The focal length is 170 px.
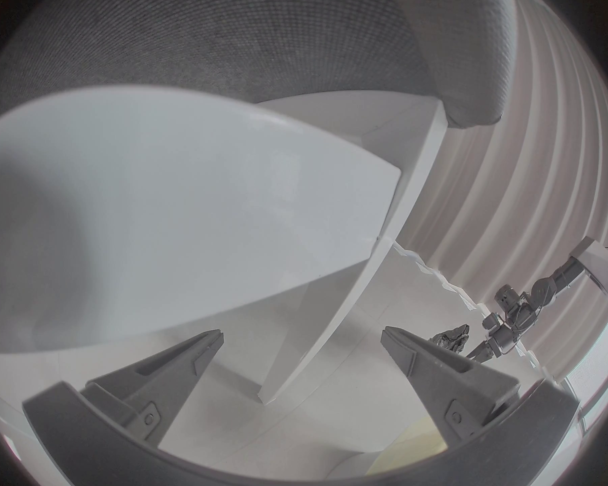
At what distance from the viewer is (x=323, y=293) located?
10.7cm

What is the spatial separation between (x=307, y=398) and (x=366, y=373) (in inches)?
6.58

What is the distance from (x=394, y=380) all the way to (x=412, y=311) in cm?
33.3

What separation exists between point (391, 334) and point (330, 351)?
387 mm

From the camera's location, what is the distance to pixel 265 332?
1.261 feet

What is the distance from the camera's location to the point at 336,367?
355 mm

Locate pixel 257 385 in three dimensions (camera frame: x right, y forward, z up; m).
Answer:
(-0.089, 0.275, -0.283)

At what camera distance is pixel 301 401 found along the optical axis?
270mm

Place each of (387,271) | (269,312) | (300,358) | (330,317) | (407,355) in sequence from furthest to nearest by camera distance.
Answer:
(387,271) → (269,312) → (300,358) → (330,317) → (407,355)

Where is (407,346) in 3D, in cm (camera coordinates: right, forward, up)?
(4.6, 6.3, -4.5)

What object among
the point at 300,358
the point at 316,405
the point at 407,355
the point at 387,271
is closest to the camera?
the point at 407,355

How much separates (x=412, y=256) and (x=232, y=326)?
1.137 m

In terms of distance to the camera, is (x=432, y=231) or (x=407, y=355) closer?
(x=407, y=355)

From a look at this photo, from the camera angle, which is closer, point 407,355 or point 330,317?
point 407,355

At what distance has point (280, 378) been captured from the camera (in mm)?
167

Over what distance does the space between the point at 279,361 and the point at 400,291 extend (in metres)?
0.704

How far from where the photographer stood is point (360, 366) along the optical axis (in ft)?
1.214

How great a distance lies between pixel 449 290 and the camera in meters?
0.849

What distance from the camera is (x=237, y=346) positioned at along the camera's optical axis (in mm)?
333

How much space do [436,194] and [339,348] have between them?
3.367 ft

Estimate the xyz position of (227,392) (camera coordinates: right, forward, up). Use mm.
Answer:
(-142, 243, -283)

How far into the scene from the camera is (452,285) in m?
0.874

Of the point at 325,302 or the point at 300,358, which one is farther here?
the point at 300,358
